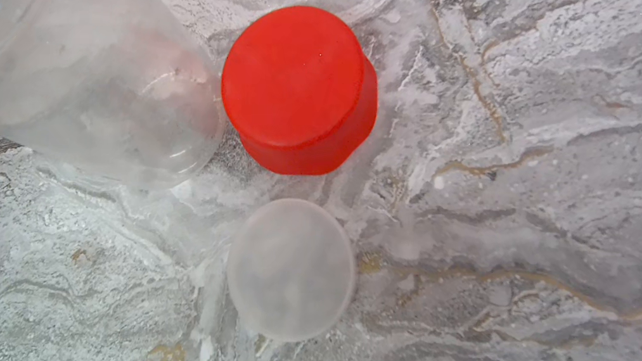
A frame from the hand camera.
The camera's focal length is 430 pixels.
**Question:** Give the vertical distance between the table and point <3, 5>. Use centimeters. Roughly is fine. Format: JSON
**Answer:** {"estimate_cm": 12}

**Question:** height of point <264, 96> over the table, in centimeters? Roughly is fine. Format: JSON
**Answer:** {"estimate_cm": 3}

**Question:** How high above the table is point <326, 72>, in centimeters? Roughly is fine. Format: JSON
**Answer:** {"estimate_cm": 3}

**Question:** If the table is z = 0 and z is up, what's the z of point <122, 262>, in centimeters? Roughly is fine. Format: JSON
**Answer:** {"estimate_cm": 0}

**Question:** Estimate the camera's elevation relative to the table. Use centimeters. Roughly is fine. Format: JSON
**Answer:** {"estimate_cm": 19}

